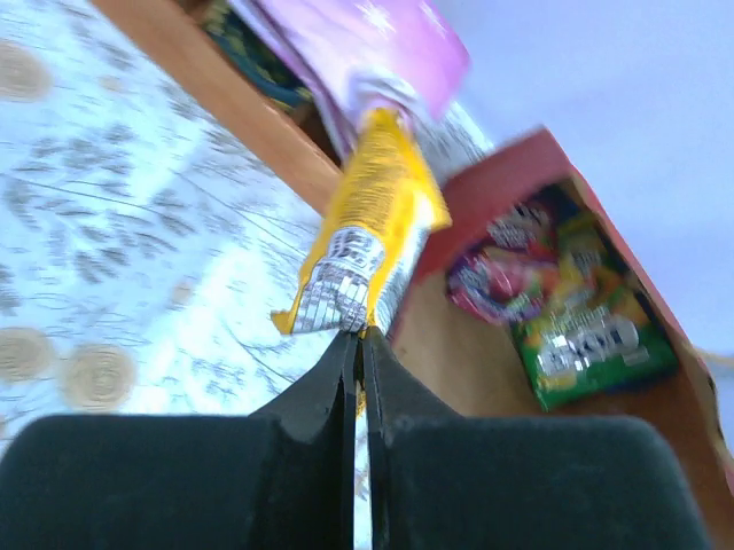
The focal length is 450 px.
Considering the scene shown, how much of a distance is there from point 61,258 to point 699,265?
803mm

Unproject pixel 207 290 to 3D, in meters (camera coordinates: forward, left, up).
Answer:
(0.291, 0.107, -0.006)

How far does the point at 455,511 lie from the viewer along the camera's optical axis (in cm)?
3.0

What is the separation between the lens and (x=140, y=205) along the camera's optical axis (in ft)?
0.904

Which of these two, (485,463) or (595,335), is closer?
(485,463)

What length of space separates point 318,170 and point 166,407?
0.189 meters

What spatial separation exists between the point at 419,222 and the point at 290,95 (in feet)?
0.576

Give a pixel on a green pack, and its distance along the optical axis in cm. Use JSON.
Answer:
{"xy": [585, 345], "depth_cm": 46.7}

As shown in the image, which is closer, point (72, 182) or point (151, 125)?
point (72, 182)

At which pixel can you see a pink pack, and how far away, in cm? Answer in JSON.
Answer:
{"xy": [505, 269], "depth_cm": 45.5}

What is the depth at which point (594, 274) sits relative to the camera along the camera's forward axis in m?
0.458

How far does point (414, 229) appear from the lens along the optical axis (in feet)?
0.573

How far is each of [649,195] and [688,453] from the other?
14.12 inches

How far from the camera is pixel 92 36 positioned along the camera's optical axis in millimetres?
280

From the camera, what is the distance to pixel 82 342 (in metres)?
0.239

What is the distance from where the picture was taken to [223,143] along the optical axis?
324mm

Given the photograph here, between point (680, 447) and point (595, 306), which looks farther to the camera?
point (595, 306)

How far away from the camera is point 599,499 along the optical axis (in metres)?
0.031

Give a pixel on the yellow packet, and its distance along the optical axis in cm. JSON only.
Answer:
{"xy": [373, 224], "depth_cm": 15.4}

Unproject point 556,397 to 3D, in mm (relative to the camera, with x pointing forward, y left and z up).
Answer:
(490, -206, -128)
